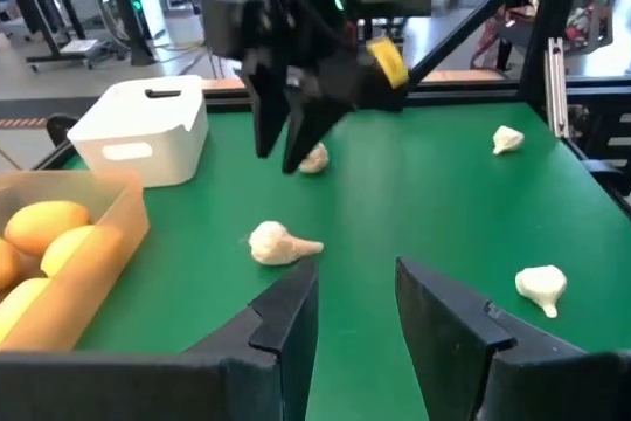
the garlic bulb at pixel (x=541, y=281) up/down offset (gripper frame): down 10.0 cm
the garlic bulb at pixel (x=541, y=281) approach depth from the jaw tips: 17.4 cm
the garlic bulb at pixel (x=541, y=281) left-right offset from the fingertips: right 16.8 cm
